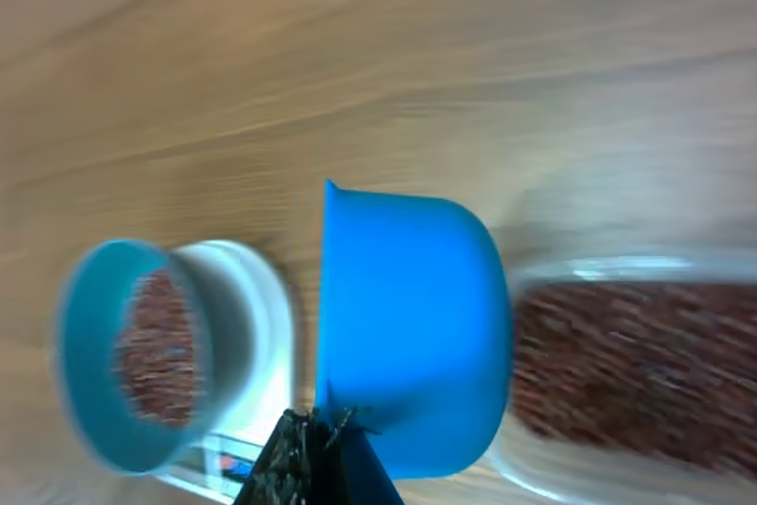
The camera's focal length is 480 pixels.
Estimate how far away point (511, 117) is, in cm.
30.6
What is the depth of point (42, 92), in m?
0.580
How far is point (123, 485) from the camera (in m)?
0.489
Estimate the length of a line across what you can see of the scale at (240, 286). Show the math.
Physical size ≈ 21.9 cm
Edges: (221, 502), (238, 243)
Size in the image = √((238 - 221)² + (502 - 243)²) = 260 px
